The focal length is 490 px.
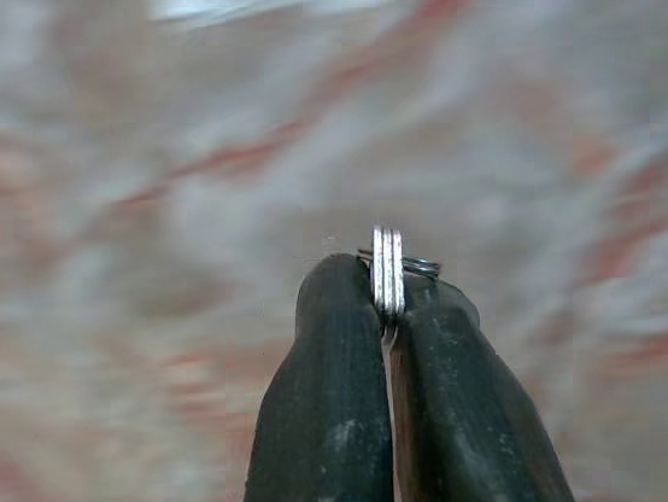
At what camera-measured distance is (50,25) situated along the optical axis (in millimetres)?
182

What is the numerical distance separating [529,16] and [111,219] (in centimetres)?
19.5

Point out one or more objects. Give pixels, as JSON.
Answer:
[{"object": "key ring", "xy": [387, 272]}]

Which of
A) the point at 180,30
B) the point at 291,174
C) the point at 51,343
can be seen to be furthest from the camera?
the point at 51,343

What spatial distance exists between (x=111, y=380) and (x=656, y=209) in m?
0.289

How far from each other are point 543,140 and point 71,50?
0.645 feet

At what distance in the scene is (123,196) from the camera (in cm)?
21.2

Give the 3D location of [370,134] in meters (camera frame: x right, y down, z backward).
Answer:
(0.016, -0.050, -0.208)

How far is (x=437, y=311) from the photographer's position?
0.074 metres

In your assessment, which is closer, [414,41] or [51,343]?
[414,41]

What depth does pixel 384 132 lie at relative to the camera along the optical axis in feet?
0.682

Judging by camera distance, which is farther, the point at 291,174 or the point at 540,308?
the point at 540,308

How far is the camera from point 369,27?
0.621 feet

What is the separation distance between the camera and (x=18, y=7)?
17.9 centimetres

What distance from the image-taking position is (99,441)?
0.271 metres

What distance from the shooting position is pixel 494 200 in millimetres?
226

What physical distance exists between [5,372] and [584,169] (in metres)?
0.298

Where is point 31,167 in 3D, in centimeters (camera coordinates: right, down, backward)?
(-12.4, -3.5, -20.3)
